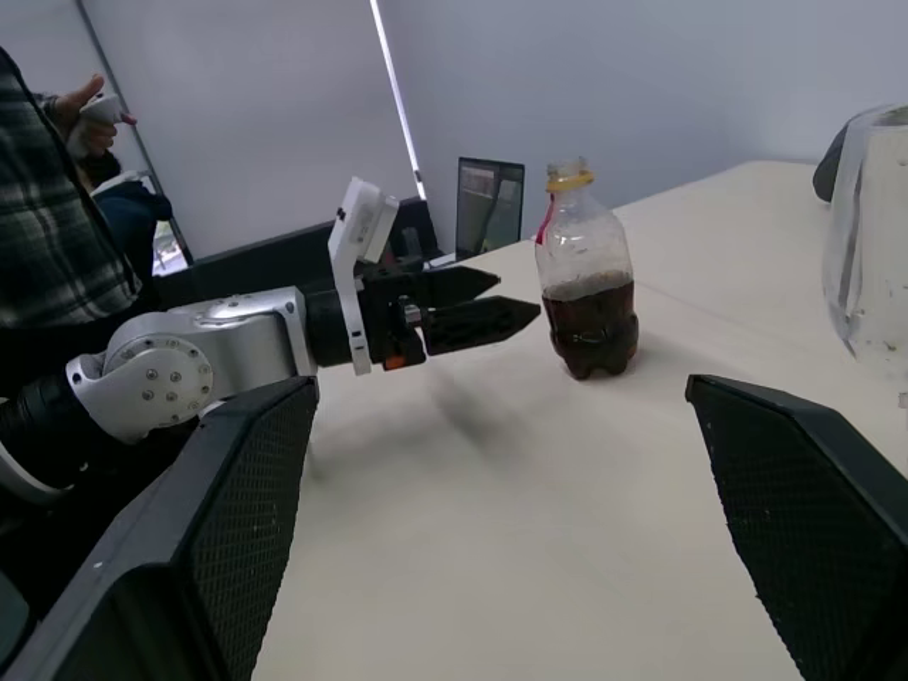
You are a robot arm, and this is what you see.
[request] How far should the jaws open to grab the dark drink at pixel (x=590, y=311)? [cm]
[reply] 6.1cm wide.
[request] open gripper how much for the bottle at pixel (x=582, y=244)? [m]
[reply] It's about 0.062m across.
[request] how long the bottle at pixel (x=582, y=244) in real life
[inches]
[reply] Looks like 5.5in.
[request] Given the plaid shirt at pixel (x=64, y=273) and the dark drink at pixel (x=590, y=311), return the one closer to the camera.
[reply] The dark drink is nearer the lens.
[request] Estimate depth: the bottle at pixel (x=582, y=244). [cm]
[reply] Estimated at 36.8cm.
